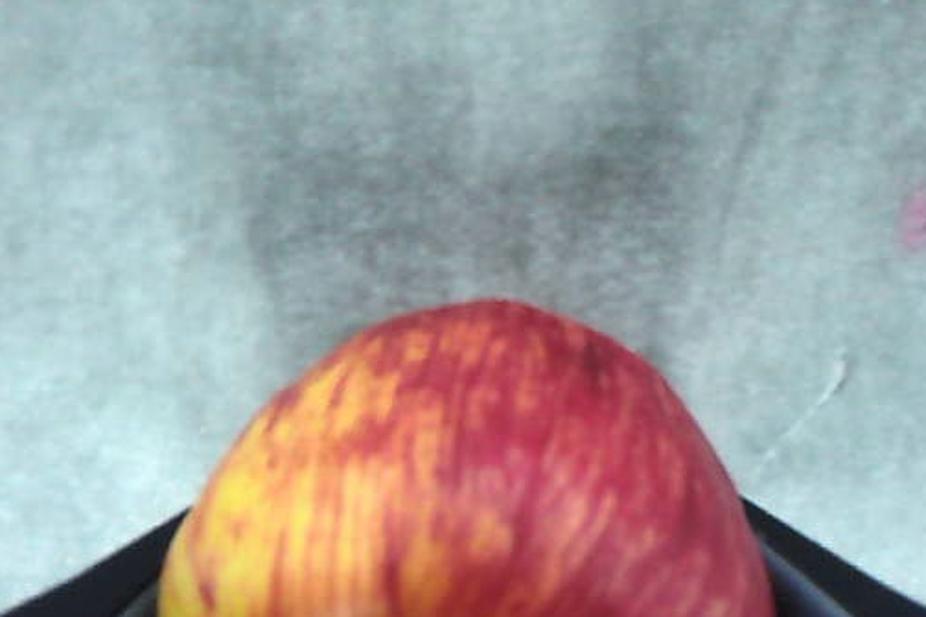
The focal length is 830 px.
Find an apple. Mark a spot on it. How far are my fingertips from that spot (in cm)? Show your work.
Where the fingertips would meet: pixel (479, 503), depth ≈ 13.4 cm
Apple: pixel (479, 516), depth ≈ 7.2 cm
Forward = object depth − fingertip depth = 7.2 − 13.4 = -6.2 cm
Right of the fingertips ≈ 0.0 cm
Down from the fingertips ≈ -1.1 cm
Total distance = √(forward² + right² + down²) = √((-6.2)² + 0.0² + (-1.1)²) = 6.3 cm
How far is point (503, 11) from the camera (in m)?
0.122
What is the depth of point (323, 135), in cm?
13.0
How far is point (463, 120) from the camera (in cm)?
12.7
